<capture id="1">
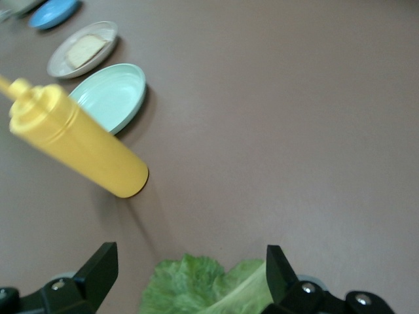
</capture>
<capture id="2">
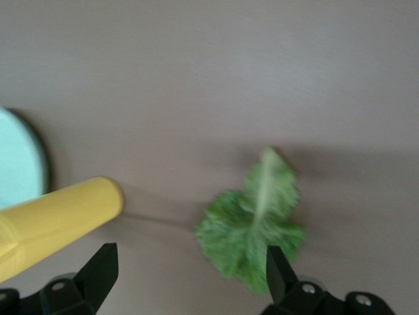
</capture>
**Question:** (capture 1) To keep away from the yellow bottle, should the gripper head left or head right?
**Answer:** Right.

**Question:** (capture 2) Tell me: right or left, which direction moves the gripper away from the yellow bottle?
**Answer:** Right.

